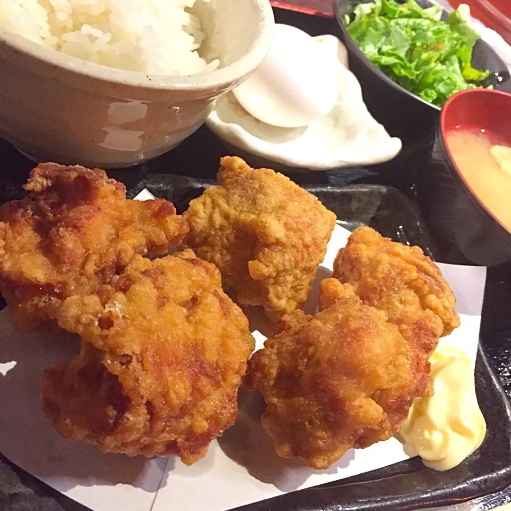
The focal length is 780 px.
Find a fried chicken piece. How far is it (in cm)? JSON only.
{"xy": [151, 360], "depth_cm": 23.0}
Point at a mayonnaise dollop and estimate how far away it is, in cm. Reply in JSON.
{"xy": [446, 413], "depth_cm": 28.6}
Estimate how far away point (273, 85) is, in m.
0.356
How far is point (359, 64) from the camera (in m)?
0.422
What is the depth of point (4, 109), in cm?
26.4
